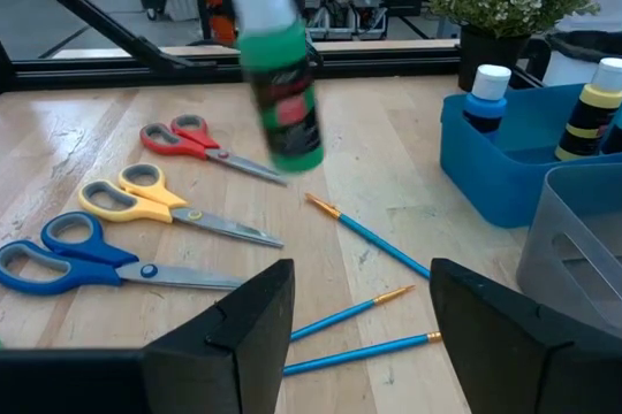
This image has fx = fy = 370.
> If the yellow-handled scissors were nudged toward the picture's centre line, which way would it travel, right or left?
Options: right | left
right
> From the camera's viewpoint, would 'go right of the green bottle at column 271, row 41' be a good hint for finding the yellow-handled scissors?
Options: no | yes
no
> Pushing a blind up over this picture from the bottom, which disappears first: the blue paint bottle at column 486, row 102 or the yellow-handled scissors?
Options: the blue paint bottle | the yellow-handled scissors
the yellow-handled scissors
> Which way would a fan aimed from the green bottle at column 271, row 41 at the blue paint bottle at column 486, row 102 push the air, right or left as seen by the camera?
Options: left | right
right
